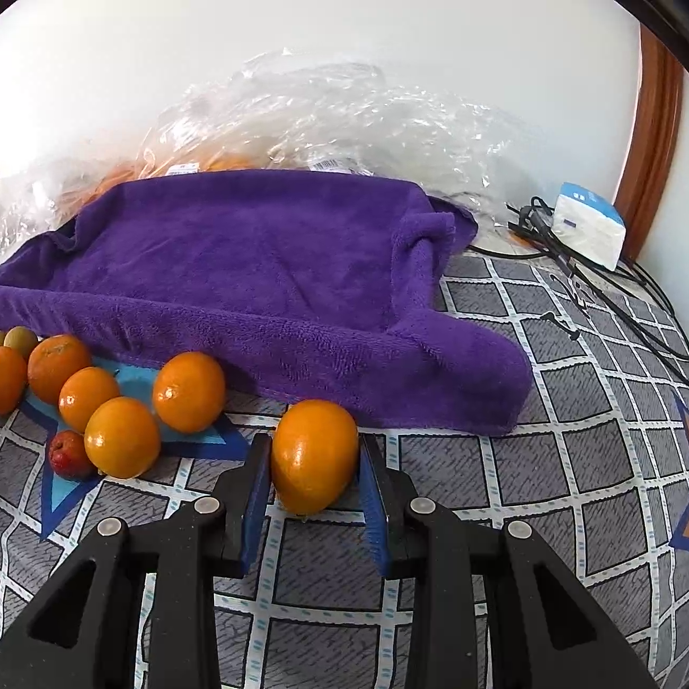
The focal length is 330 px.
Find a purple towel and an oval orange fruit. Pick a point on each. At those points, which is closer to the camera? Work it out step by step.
Purple towel: at (301, 278), depth ≈ 19.8 cm
Oval orange fruit: at (315, 439), depth ≈ 10.2 cm
Comparison: 10.2 < 19.8
Closer to the camera: oval orange fruit
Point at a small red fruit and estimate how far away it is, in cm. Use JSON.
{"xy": [68, 458], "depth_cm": 10.8}
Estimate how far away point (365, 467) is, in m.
0.099
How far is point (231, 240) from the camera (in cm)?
23.8
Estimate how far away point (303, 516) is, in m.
0.111
